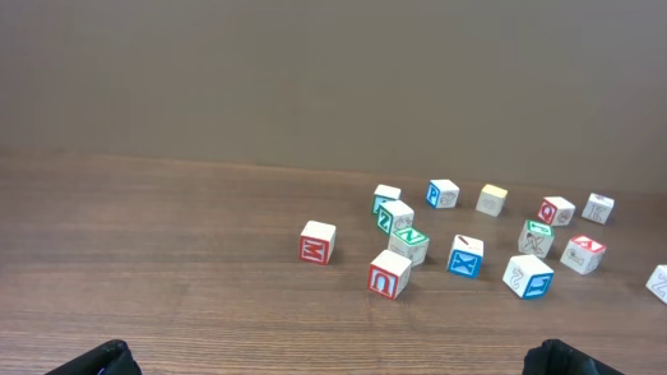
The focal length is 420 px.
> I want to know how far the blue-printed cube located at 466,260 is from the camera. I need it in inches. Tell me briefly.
From the lens, the blue-printed cube located at 466,260 is about 16.6 in away.
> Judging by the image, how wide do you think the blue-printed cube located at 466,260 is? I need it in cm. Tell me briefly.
Measured across, the blue-printed cube located at 466,260 comes to 3.3 cm.
